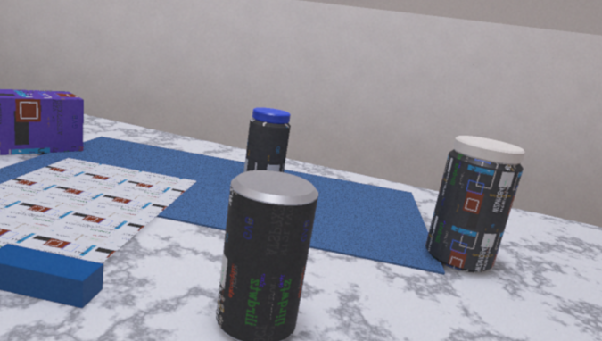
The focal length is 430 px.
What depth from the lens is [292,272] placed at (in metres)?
0.315

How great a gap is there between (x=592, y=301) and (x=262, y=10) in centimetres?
88.4

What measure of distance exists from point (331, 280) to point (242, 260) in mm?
159

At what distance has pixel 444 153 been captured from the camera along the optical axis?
40.23 inches

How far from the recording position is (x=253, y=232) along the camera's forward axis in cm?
30.0

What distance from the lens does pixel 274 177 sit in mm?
335

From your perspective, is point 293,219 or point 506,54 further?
point 506,54

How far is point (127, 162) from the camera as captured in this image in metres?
0.697

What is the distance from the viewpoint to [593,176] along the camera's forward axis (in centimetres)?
95.2

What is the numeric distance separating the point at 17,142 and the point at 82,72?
673mm

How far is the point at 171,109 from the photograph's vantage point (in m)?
1.186

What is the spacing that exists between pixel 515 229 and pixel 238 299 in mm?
524

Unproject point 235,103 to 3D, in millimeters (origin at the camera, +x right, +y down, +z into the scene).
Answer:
(-172, -174, 1132)

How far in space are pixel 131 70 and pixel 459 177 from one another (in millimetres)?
1001

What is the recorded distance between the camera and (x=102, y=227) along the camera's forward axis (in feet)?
1.527

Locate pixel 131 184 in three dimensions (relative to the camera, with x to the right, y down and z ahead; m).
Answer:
(-0.240, 0.020, 0.603)

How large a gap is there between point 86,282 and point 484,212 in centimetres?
39.6

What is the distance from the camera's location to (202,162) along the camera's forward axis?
2.503 ft

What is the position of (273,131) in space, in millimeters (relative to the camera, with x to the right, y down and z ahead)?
(-44, -61, 679)
